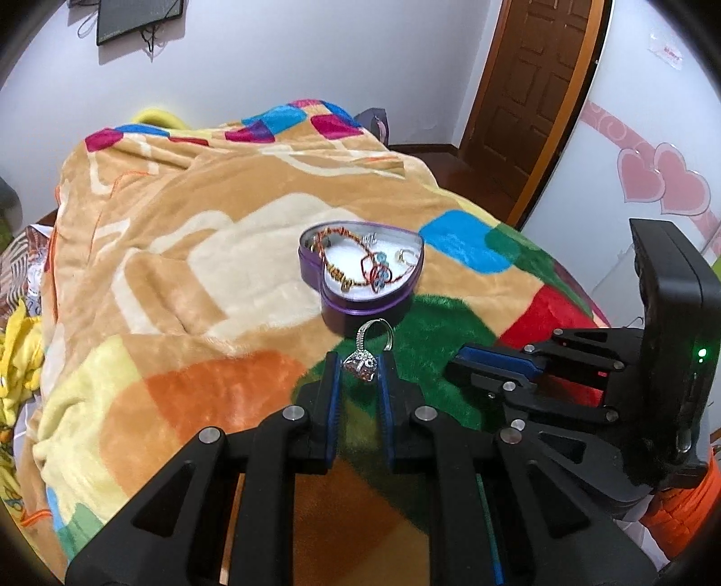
Where in the image do you see the purple heart-shaped tin, and how far from the camera (in metres)? It may not be in the frame, in which case answer "unknown".
(361, 307), 0.170 m
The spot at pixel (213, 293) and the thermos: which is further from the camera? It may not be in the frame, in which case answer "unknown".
unknown
Point to the brown door, then give the depth in metres. It may not be in the frame, in which case answer "unknown".
(532, 90), 1.158 m
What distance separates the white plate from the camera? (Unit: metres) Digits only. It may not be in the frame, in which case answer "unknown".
unknown
How far is the spot at pixel (219, 303) from where the picture was taken? (Unit: metres) Digits only.
0.193
Estimate depth: the spot at pixel (326, 192). (Unit: metres) Digits only.
0.304
Find a colourful patchwork blanket and give the pixel. It may not be in the frame, in which case answer "unknown".
(180, 271)
